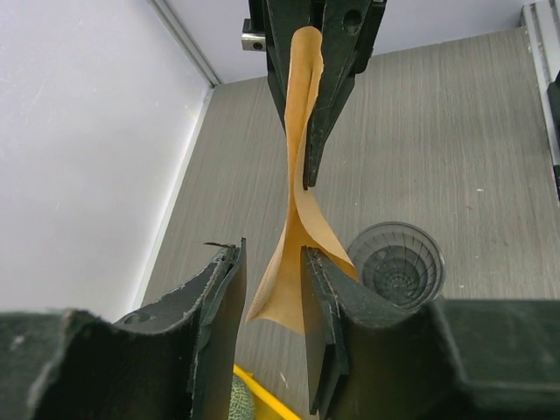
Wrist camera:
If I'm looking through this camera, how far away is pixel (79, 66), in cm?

About 60.4 cm.

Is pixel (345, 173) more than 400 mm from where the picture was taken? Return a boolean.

True

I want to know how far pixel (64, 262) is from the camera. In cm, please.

About 57.4 cm.

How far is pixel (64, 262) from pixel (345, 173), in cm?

About 51.4 cm.

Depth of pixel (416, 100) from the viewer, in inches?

About 25.9 in.

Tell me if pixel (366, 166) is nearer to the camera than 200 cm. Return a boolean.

True

